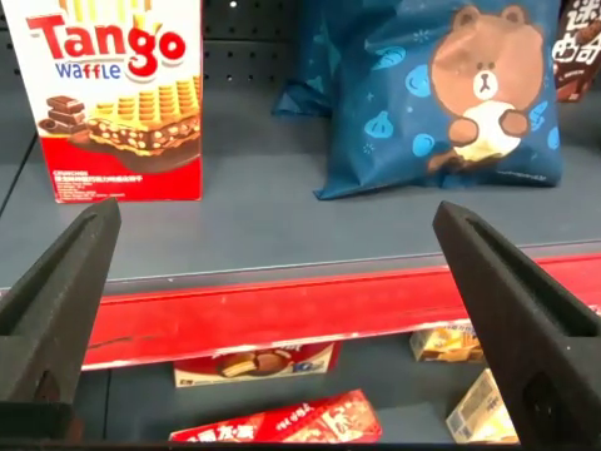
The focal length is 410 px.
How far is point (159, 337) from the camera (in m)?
0.224
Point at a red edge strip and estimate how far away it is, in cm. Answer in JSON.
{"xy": [289, 307], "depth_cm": 23.5}
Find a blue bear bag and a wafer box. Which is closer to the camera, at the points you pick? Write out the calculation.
Blue bear bag: at (453, 102), depth ≈ 26.2 cm
Wafer box: at (119, 102), depth ≈ 23.2 cm
Depths: 23.2 < 26.2
Answer: wafer box
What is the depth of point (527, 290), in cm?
8.8
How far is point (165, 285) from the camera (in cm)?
22.2
